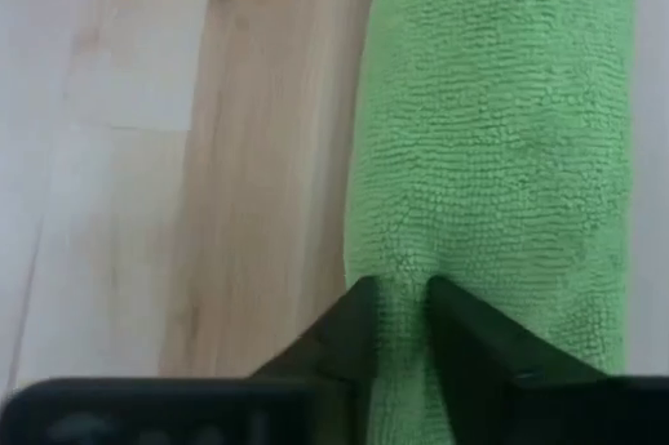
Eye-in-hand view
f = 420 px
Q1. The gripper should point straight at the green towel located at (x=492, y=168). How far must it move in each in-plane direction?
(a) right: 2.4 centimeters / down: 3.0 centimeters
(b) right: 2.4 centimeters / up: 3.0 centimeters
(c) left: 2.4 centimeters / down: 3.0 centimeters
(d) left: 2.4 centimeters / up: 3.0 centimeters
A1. b

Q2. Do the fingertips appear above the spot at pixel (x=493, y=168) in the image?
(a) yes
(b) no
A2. b

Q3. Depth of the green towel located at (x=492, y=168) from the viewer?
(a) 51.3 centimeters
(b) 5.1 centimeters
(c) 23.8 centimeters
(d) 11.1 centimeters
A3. d

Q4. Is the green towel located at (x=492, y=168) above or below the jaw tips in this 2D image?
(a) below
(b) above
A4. b

